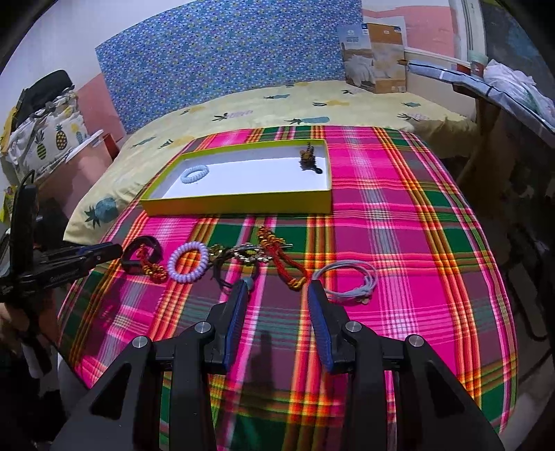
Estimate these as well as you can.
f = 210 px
- which nearer the surface at 101,186 vs the surface at 315,362: the surface at 315,362
- closer one (the surface at 291,118, the surface at 355,280): the surface at 355,280
- farther from lens, the surface at 254,94 or the surface at 308,129: the surface at 254,94
- 3D distance between the surface at 332,60 and the surface at 355,280: 169.2 centimetres
- the surface at 332,60 camera range: 117.0 centimetres
